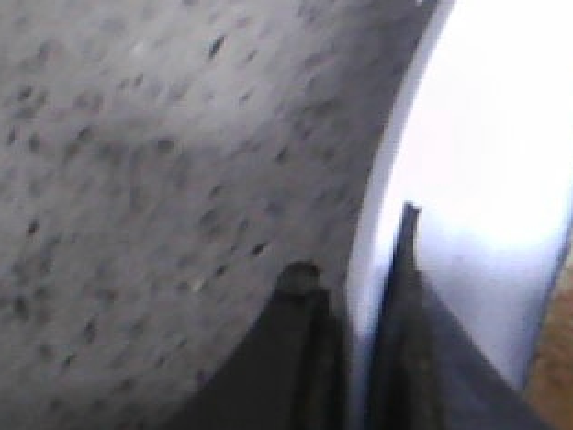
Prompt: Depth estimate for the surface at (364,252), please.
Response: 112mm

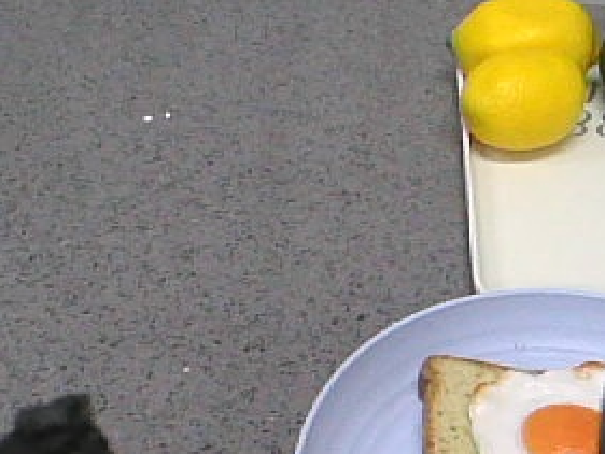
Prompt: Depth estimate for the surface at (156,381), please.
Response: 469mm

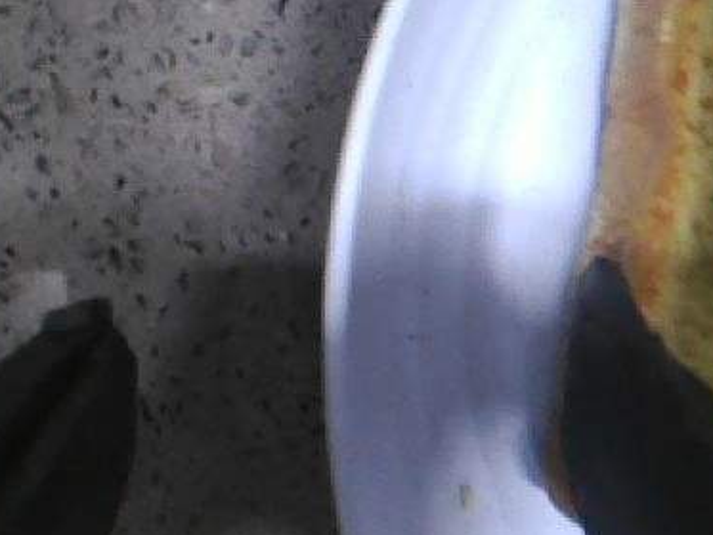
Prompt: Depth estimate for the surface at (314,209), please.
Response: 150mm

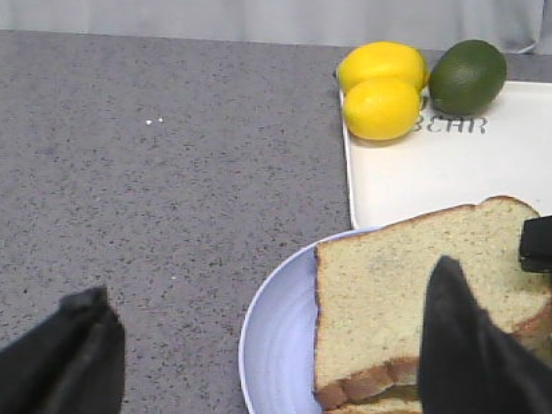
Prompt: Depth estimate for the surface at (456,330), please.
Response: 102mm

